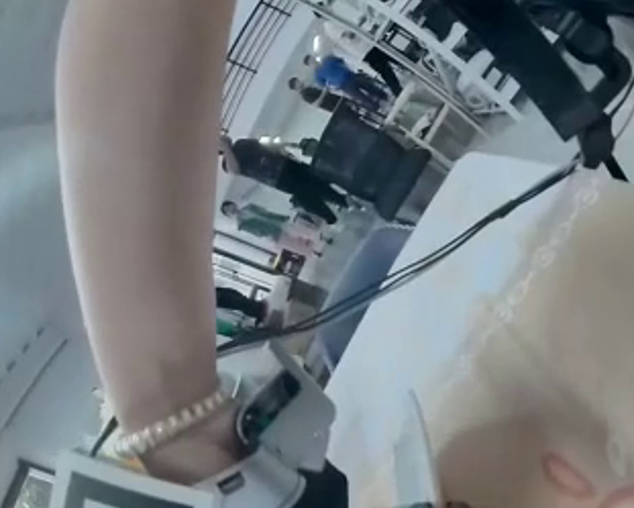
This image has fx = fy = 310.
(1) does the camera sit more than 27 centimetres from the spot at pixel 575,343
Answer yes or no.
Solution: No
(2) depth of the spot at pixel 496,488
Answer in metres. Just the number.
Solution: 0.119
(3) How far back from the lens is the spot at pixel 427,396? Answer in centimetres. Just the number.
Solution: 22.6
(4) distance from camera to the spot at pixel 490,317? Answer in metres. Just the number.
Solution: 0.208
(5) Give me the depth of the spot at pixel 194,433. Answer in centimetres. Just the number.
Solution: 13.3
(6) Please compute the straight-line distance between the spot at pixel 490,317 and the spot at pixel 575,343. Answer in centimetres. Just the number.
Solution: 8.2
